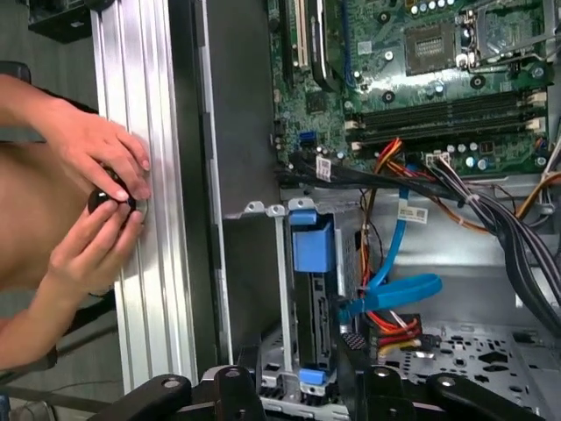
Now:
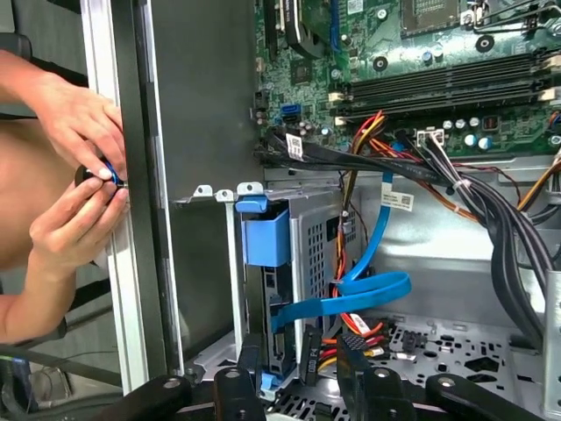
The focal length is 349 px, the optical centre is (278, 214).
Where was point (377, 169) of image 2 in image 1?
[396, 187]
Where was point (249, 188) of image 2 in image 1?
[300, 203]
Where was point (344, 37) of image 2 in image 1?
[356, 74]
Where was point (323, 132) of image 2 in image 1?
[339, 155]
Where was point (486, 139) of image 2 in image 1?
[483, 161]
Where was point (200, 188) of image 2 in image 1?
[251, 204]
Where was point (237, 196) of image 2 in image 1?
[288, 210]
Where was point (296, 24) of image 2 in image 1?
[323, 63]
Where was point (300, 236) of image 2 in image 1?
[341, 245]
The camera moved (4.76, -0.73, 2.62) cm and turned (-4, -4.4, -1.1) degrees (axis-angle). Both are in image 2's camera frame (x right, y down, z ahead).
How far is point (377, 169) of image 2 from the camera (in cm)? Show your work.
In image 1: (396, 187)
Lens distortion: small
Corrected for the turn = (396, 187) rotated by (4, 4.4, 1.1) degrees = (429, 164)
Shift in x = 429 - 377 = 52 px
Pixels from centre = 429 - 278 = 151 px
Depth = (focal length * move right - pixels from centre * move ahead) / shift = (349 * 4.76 - 151 * 2.62) / 52 = (1661.24 - 395.62) / 52 = 1265.62 / 52 = 24.3 cm
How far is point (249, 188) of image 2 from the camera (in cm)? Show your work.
In image 1: (300, 203)
Lens distortion: small
Corrected for the turn = (300, 203) rotated by (4, 4.4, 1.1) degrees = (328, 179)
Shift in x = 328 - 249 = 79 px
Pixels from centre = 328 - 278 = 50 px
Depth = (focal length * move right - pixels from centre * move ahead) / shift = (349 * 4.76 - 50 * 2.62) / 79 = (1661.24 - 131) / 79 = 1530.24 / 79 = 19.4 cm
